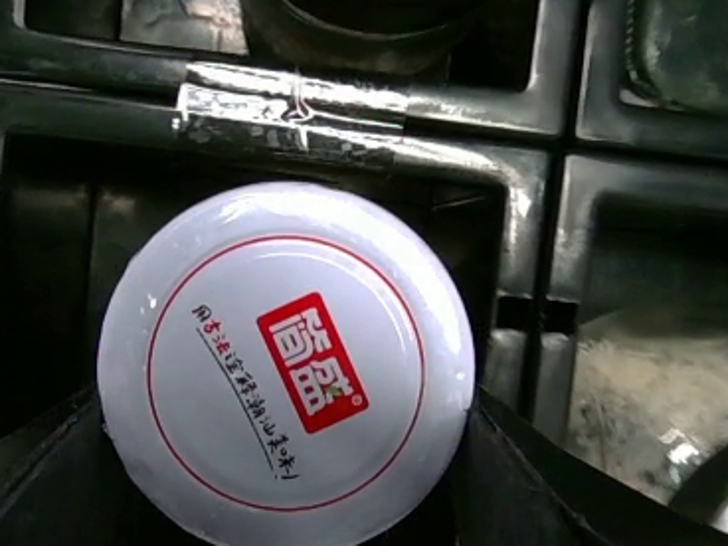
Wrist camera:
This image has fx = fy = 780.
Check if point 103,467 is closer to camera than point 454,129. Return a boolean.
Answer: True
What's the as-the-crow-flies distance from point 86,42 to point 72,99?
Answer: 1.2 centimetres.
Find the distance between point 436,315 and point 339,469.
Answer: 3.0 centimetres.
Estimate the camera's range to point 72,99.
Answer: 15.4 centimetres.
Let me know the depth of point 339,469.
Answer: 12.4 centimetres.
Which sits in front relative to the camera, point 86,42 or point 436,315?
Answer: Point 436,315.
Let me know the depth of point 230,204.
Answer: 12.4 centimetres.
